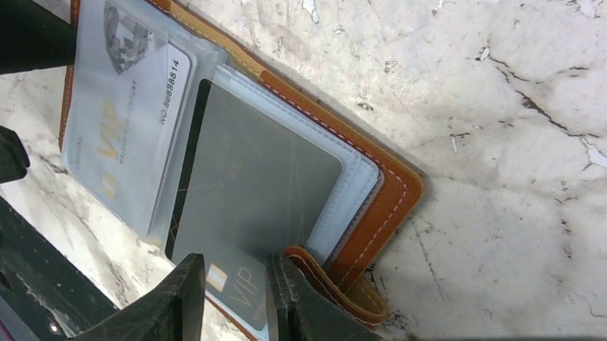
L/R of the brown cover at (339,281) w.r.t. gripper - Right
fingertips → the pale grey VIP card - 29 millimetres
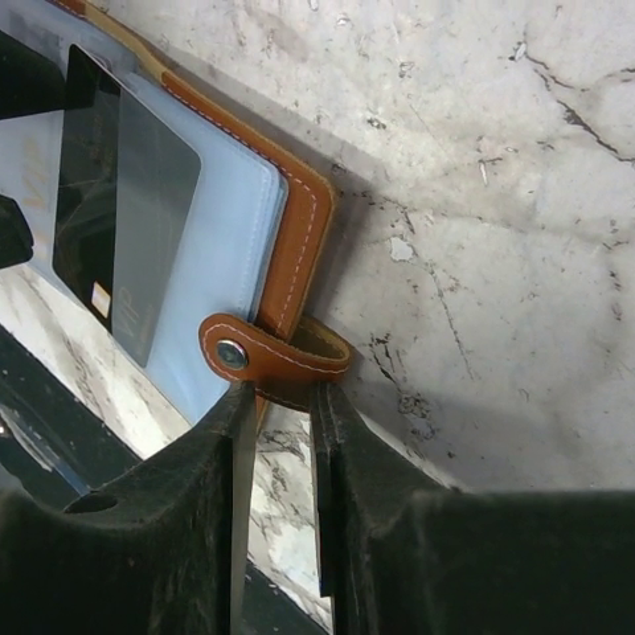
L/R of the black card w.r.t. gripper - Left
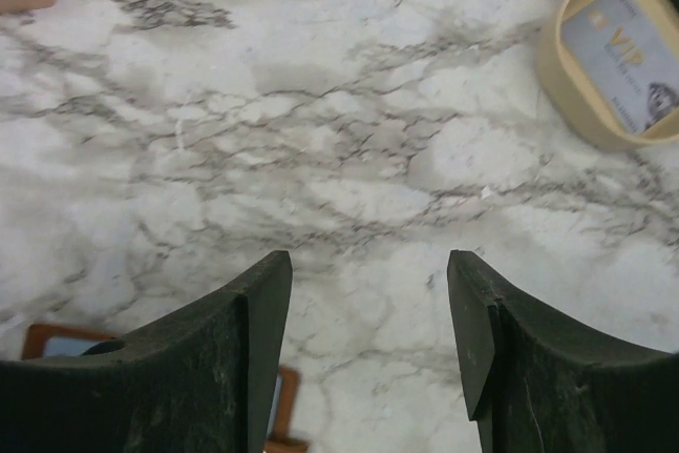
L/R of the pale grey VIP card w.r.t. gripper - Right
